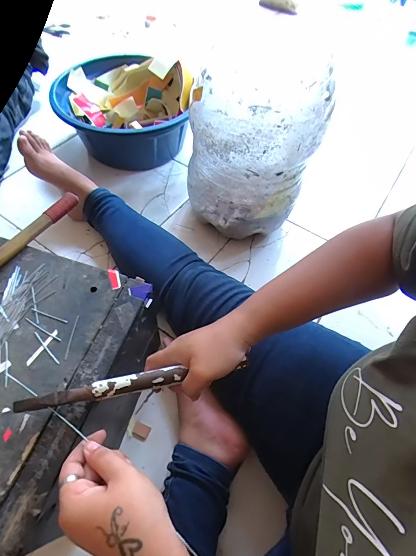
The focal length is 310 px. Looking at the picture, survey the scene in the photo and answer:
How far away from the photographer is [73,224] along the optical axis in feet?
2.30

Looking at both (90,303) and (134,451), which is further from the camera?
(134,451)

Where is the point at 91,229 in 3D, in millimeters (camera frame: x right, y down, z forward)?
(-258, -108, 691)

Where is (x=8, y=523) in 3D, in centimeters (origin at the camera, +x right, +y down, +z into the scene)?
(-17.1, 21.0, 26.7)

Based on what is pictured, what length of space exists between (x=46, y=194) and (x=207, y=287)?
1.649ft

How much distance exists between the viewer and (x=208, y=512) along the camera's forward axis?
390 millimetres

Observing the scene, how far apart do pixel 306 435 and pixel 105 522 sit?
25.4 centimetres

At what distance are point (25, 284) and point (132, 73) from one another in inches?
27.28

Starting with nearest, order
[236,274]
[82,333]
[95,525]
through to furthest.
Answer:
[95,525] → [82,333] → [236,274]

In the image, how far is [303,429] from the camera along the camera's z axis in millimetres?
384

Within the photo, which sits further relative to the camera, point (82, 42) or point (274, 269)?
point (82, 42)

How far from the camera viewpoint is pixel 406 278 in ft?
0.93

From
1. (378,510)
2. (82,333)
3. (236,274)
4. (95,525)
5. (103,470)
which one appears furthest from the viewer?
(236,274)

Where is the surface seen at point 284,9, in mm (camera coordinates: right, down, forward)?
(360, -1264, 1468)

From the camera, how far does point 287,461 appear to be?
0.40 m

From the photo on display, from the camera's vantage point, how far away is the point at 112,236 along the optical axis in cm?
59.7

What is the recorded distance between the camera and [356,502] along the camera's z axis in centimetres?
19.1

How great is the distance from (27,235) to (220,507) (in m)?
0.44

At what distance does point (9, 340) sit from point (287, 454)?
0.36 metres

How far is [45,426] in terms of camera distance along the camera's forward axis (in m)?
0.31

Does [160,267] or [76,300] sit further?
[160,267]

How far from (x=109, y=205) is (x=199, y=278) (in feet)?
0.90

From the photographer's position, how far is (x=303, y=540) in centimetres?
30.5
